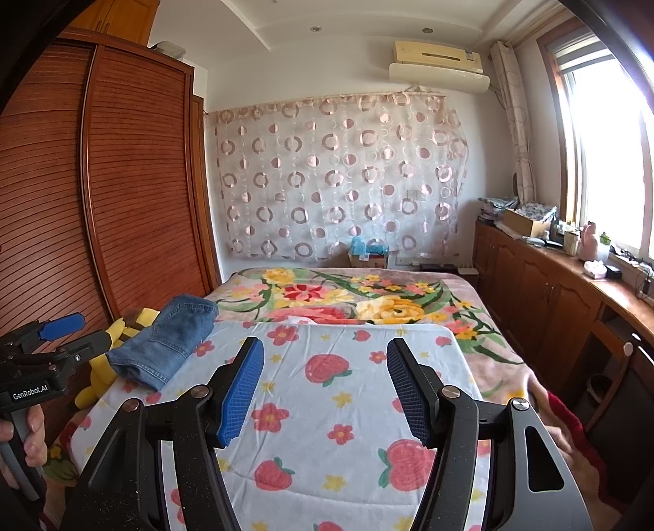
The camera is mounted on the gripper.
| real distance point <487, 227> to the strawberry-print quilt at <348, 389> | 184.6 centimetres |
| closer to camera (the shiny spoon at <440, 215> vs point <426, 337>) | Not found |
